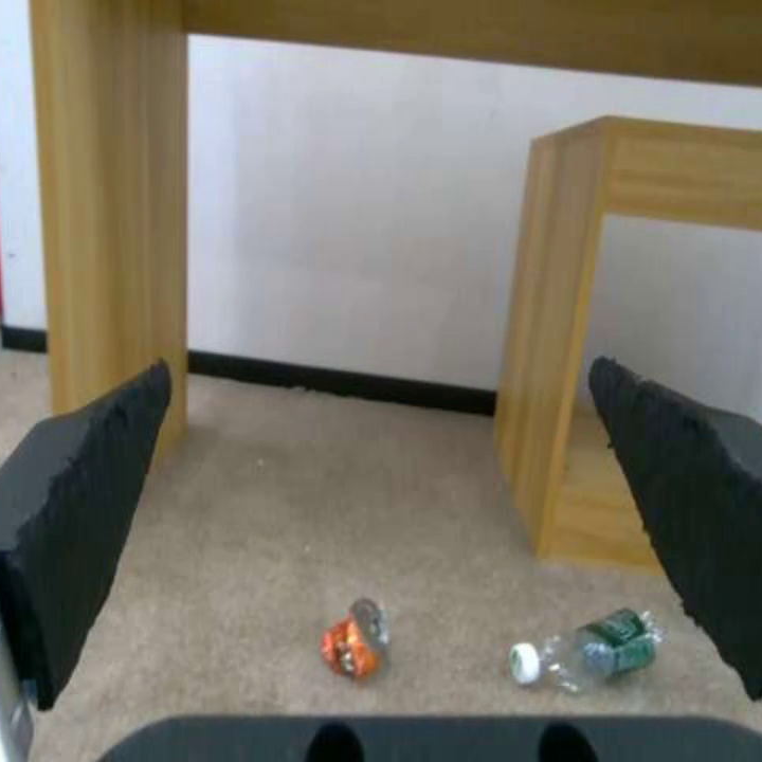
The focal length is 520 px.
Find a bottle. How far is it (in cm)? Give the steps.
Location: (617, 643)
Opposite edges: (516, 679), (659, 631)
Size in the image = √((659 − 516)² + (679 − 631)²) = 151 px
Physical size ≈ 16.3 cm
Depth = focal length × physical size / size in the image = 520 × 16.3 / 151 = 56.1 cm
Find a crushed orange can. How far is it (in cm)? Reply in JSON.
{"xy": [352, 647], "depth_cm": 53.8}
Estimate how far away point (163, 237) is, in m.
0.843
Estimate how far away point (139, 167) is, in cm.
73.8
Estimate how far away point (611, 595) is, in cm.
69.2
